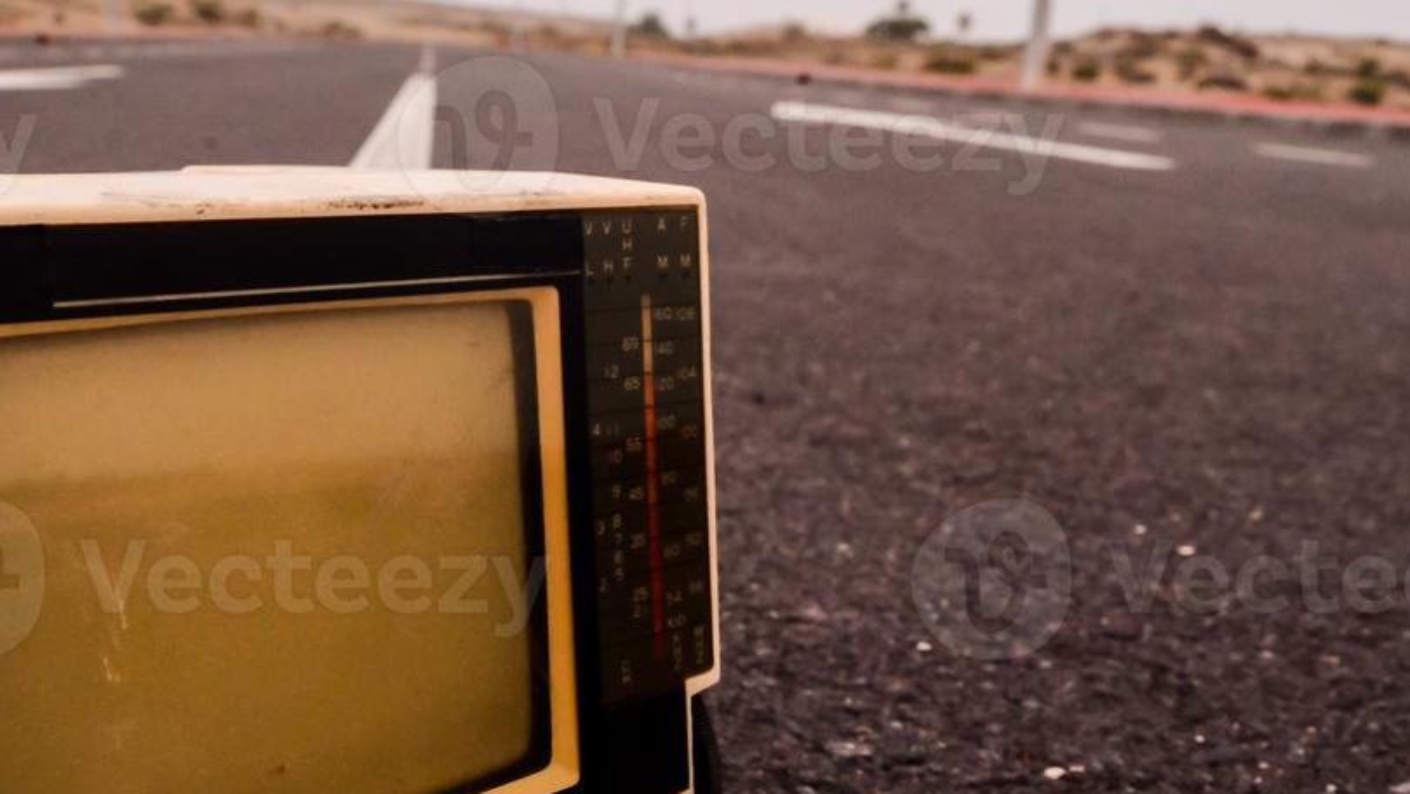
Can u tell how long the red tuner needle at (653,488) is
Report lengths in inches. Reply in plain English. Looks like 2.4 inches.
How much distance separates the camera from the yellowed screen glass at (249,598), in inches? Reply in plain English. 10.9 inches or so.
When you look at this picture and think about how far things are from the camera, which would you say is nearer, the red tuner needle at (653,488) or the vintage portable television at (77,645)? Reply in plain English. The vintage portable television is the nearer one.
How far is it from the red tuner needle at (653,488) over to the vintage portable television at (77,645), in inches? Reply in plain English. About 4.0 inches.
